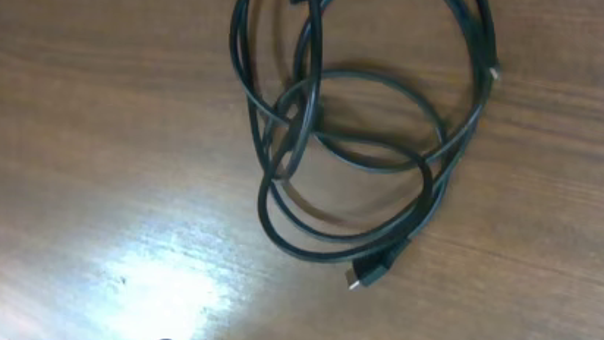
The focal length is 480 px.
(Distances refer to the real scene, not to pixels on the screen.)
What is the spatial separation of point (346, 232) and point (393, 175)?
54mm

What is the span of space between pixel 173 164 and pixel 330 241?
15.2cm

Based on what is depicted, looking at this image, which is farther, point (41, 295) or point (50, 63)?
point (41, 295)

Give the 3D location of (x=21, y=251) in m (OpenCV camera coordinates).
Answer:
(-0.304, 0.089, 0.520)

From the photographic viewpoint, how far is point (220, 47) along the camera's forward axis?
1.198ft

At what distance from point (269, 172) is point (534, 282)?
19.2 centimetres

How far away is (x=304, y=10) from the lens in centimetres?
32.9

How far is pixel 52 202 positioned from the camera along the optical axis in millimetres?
484

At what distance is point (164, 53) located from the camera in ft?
1.28

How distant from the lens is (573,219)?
264 mm

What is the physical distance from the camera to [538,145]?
26.9cm

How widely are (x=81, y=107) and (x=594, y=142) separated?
410 mm

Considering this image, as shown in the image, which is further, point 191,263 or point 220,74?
point 191,263

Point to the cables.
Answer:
(354,115)

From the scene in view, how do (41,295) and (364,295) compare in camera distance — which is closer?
(364,295)

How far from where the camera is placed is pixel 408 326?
1.049 ft

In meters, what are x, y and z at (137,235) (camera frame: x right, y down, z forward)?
(-0.149, 0.060, 0.433)

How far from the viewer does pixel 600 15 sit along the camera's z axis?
0.25m
